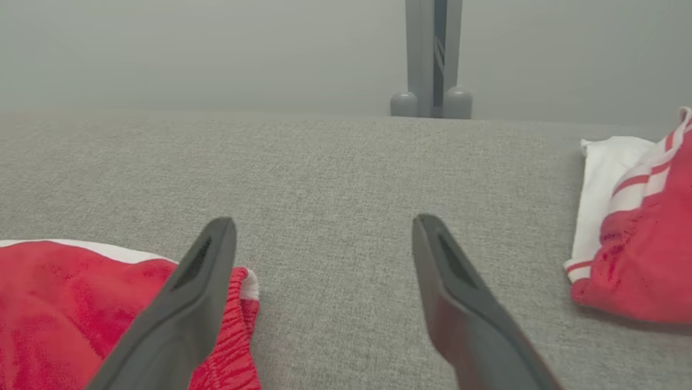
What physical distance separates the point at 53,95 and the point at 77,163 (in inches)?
21.73

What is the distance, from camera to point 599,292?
185mm

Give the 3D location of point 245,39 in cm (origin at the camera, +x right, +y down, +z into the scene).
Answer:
(-14.7, -22.8, 61.7)

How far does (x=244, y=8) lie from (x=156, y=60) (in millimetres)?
192

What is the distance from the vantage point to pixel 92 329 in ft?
0.644

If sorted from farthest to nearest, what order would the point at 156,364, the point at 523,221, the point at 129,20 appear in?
the point at 129,20 → the point at 523,221 → the point at 156,364

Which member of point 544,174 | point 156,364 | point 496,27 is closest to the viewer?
point 156,364

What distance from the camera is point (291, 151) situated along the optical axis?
32.6cm

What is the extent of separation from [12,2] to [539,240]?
0.826 m

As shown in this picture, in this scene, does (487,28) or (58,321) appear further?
(487,28)

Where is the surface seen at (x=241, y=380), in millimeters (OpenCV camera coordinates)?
(-39, 69, 168)

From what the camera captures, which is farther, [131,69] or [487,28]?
[131,69]

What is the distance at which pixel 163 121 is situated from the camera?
39.4cm

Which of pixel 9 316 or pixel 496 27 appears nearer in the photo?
pixel 9 316

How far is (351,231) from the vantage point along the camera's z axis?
0.822 ft

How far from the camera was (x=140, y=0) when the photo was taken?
603 mm

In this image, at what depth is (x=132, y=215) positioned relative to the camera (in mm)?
285

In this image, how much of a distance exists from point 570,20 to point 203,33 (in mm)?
494

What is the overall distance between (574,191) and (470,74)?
378 millimetres

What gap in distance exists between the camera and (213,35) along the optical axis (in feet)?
2.041

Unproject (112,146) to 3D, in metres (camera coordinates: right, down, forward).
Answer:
(-0.204, -0.042, 0.368)

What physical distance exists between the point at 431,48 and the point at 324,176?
0.366 metres

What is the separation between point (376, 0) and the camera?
54.4 centimetres
